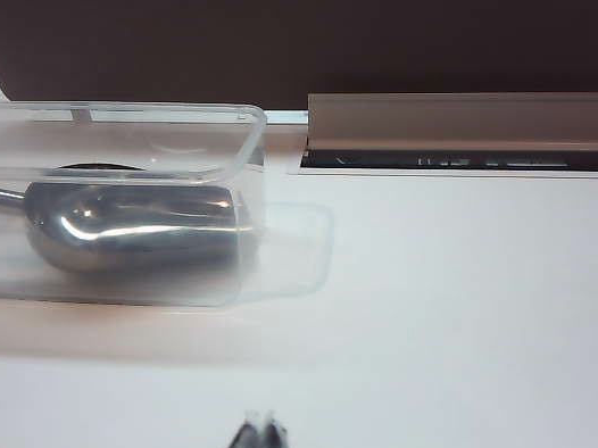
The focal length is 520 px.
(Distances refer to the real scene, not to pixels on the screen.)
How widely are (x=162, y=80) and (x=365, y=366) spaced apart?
48.4cm

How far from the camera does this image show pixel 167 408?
285 millimetres

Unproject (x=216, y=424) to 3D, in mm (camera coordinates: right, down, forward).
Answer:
(-44, 107, 274)

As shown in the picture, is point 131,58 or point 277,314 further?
point 131,58

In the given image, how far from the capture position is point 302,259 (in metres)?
0.406

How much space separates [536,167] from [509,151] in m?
0.046

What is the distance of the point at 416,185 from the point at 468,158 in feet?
0.297

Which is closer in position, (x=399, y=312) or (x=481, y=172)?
(x=399, y=312)

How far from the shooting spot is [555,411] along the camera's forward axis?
26.9 centimetres

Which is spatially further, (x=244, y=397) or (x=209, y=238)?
(x=209, y=238)

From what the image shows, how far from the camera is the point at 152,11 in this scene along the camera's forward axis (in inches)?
23.92

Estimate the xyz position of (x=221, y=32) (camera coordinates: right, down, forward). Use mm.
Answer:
(-91, -223, 612)

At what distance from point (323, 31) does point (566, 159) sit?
30.1 cm

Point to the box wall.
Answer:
(106,134)

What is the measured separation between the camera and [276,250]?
0.420 metres

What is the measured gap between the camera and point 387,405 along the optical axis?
279 mm

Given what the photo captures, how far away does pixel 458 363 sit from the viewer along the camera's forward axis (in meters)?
0.302

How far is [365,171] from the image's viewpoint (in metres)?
0.547
